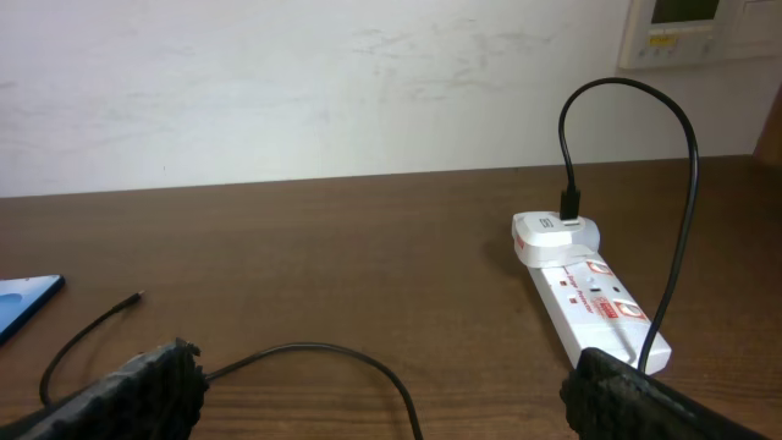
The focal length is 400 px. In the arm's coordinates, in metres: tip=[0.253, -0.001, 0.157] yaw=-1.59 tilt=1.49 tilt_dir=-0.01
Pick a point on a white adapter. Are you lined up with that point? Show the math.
White adapter: at (552, 230)
Where the gripper would land, going straight down: below the picture
Offset right in the picture ≈ 0.136 m
Offset up in the picture ≈ 0.236 m
Picture right, in the arm's axes = (cos(yaw), sin(yaw)) = (cos(-1.59), sin(-1.59)) = (-0.019, -1.000)
Picture up, in the arm's axes = (-sin(yaw), cos(yaw)) = (1.000, -0.019)
Move = offset right · picture right + offset up · picture up = 0.136 · (-0.019, -1.000) + 0.236 · (1.000, -0.019) = (0.233, -0.140) m
New position = tip + move = (0.253, -0.001) + (0.233, -0.140) = (0.486, -0.141) m
Length of the move = √(0.233² + (-0.140)²) = 0.272 m
Lined up (within 0.02 m)? 0.272 ≥ 0.02, so no
